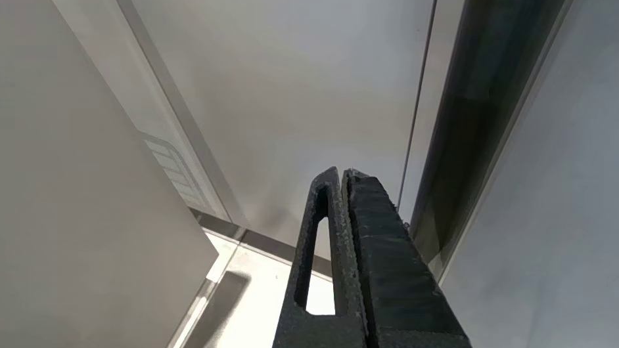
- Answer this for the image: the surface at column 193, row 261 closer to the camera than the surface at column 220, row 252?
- Yes.
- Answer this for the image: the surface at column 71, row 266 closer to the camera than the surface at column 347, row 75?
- No.
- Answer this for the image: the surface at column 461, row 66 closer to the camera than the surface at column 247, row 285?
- Yes.
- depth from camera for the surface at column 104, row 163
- 46.7 centimeters.
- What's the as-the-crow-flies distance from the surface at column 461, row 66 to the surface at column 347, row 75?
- 9.4 centimeters.
